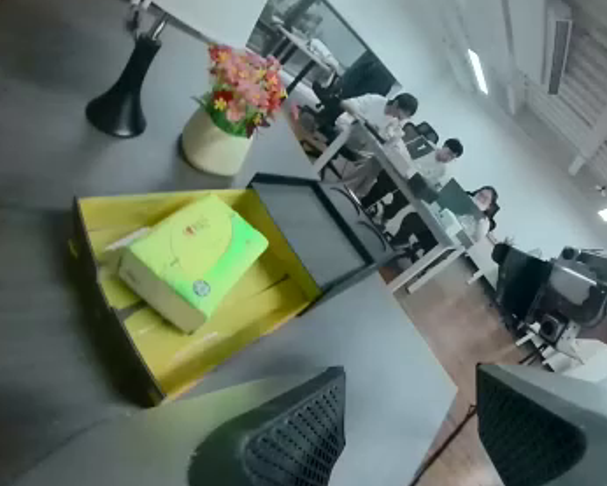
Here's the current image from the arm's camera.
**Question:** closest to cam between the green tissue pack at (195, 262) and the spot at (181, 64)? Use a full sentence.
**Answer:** Checking the green tissue pack at (195, 262) against the spot at (181, 64), the one with less depth is the green tissue pack at (195, 262).

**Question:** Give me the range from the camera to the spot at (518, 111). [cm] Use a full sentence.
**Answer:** Relative to the camera, the spot at (518, 111) sits at a depth of 303.1 centimeters.

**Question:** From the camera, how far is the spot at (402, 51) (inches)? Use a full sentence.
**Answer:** In camera coordinates, the spot at (402, 51) has a depth of 135.3 inches.

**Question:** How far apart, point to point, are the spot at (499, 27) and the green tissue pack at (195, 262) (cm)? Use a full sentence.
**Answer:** A string stretched from the spot at (499, 27) to the green tissue pack at (195, 262) would measure 359.4 centimeters.

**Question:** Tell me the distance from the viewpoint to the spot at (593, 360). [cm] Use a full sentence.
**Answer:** Along the camera's viewing axis, the spot at (593, 360) is 198.8 centimeters out.

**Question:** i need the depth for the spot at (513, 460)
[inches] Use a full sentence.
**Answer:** The camera is separated from the spot at (513, 460) by 2.3 inches.

